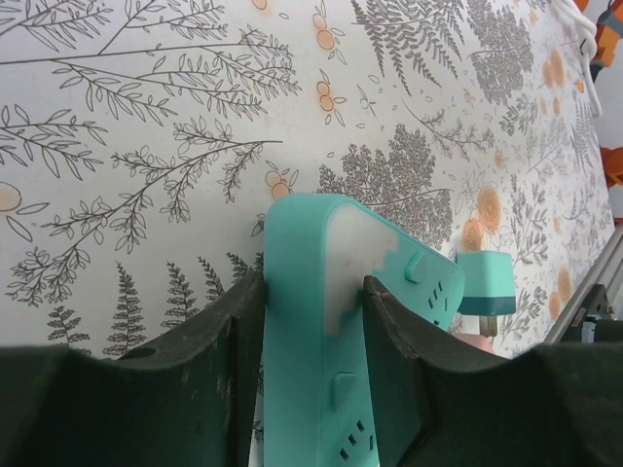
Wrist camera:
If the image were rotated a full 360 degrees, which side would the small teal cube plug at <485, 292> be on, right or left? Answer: Right
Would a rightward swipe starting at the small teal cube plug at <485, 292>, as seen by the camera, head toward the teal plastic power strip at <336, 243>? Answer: No
